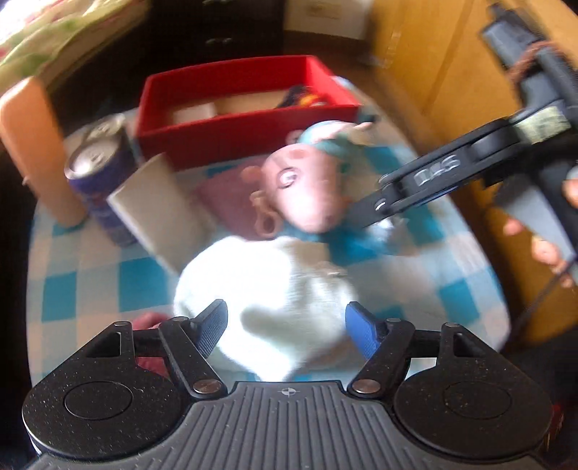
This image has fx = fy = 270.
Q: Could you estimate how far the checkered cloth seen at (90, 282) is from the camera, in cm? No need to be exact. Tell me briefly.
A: In camera coordinates, the checkered cloth seen at (90, 282) has a depth of 23 centimetres.
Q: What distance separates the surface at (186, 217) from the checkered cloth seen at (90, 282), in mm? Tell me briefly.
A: Going straight from the surface at (186, 217) to the checkered cloth seen at (90, 282) covers 134 millimetres.
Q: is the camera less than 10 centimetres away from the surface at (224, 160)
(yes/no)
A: no
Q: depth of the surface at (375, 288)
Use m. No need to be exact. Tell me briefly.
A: The camera is separated from the surface at (375, 288) by 0.26 metres.
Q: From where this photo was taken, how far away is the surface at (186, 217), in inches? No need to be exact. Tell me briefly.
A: From the lens, the surface at (186, 217) is about 9 inches away.
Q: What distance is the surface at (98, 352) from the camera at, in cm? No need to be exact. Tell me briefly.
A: The surface at (98, 352) is at a depth of 7 centimetres.
